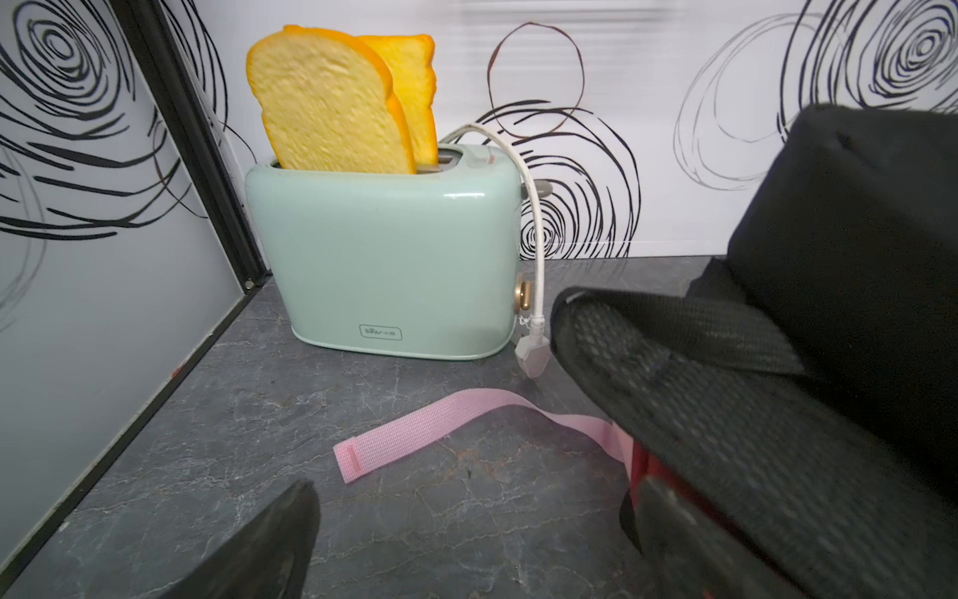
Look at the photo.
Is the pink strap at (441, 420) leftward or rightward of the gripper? left
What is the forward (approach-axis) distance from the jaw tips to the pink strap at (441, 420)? 133 millimeters
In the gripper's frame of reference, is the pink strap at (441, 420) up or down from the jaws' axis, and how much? down by 109 millimeters
